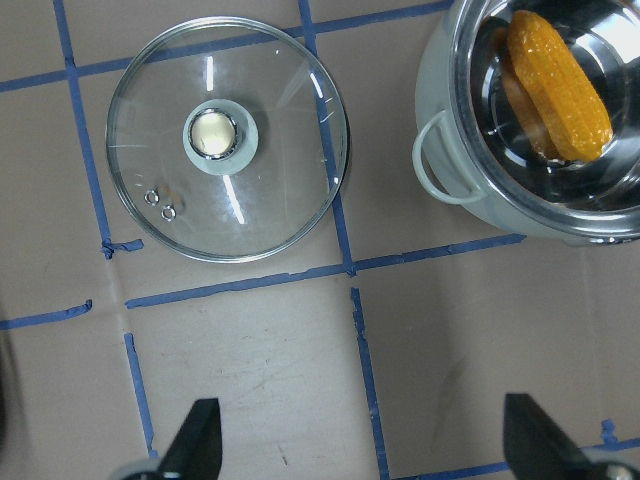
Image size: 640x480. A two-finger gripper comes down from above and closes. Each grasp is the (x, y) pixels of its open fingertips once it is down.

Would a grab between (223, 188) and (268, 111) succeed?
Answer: No

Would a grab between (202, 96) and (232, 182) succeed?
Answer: Yes

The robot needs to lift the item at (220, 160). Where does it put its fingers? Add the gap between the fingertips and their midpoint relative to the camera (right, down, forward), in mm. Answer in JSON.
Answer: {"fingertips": [[200, 181], [245, 95]], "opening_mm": 90, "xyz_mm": [-94, -93, 429]}

